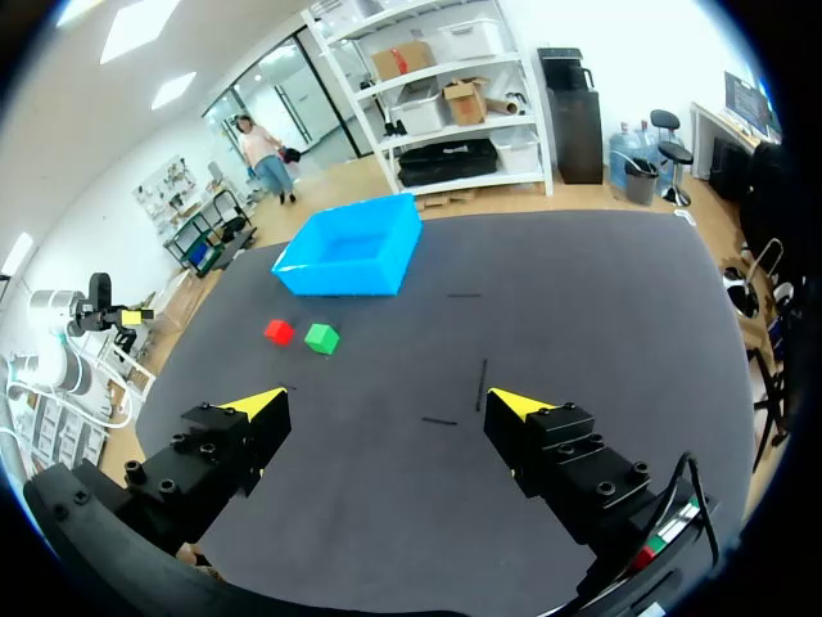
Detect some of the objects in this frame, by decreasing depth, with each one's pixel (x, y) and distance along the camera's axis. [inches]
1. black case: [439, 162]; 67.6 in
2. white storage shelf: [498, 178]; 62.6 in
3. clear plastic storage box: [516, 148]; 55.2 in
4. white storage shelf: [495, 121]; 49.5 in
5. cardboard box: [468, 104]; 47.6 in
6. black cabinet: [576, 113]; 43.4 in
7. blue plastic bin: [360, 248]; 19.9 in
8. red cube: [279, 332]; 15.8 in
9. green cube: [320, 338]; 13.8 in

